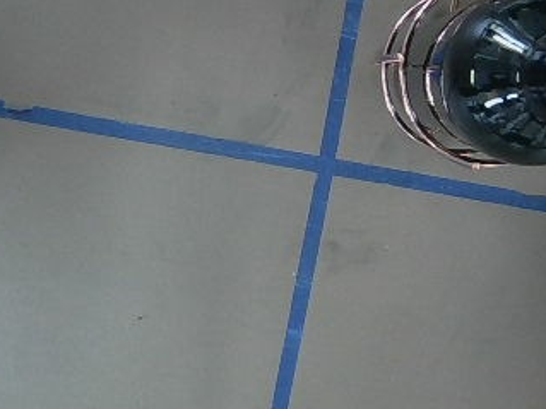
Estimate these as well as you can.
So is the point at (303,343) further from the camera than 0.8 metres, would you say? True or false?
false
How far does the point at (418,197) lie from the point of view of this shot? Use a full sentence.
The distance between the lens and the point at (418,197) is 0.473 metres.
What is the distance between the camera and the point at (199,110)? Use a full sentence.
The image puts the point at (199,110) at a depth of 0.466 metres.
Can you measure the point at (24,101) to the point at (303,343)? Use a full sentence.
The direct distance between the point at (24,101) and the point at (303,343) works out to 0.218 metres.
For this image, is the point at (269,348) less than 0.2 metres away from the camera? True or false?
false
What is the true 3D distance from the point at (435,194) to the point at (418,197)? Use a full sentence.
From the point at (435,194) to the point at (418,197) it is 0.011 metres.
